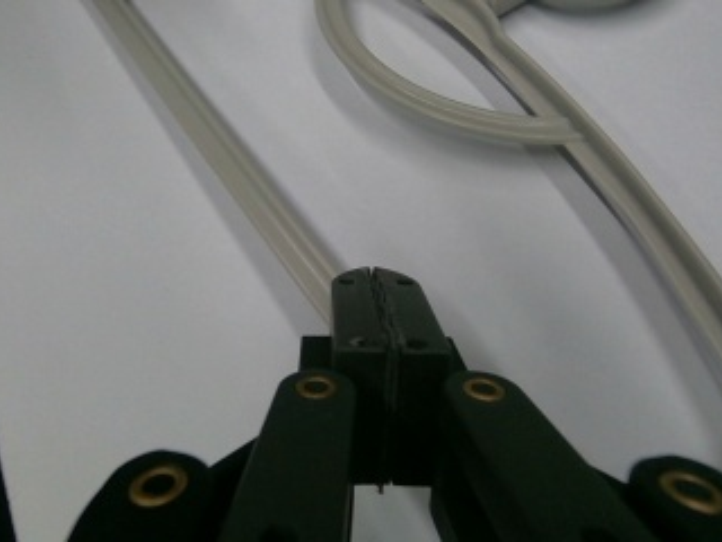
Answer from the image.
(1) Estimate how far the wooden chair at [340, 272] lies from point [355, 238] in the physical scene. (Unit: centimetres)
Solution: no wooden chair in this image
(2) Can the camera see the bottom bar right now? (Y/N)
Solution: Y
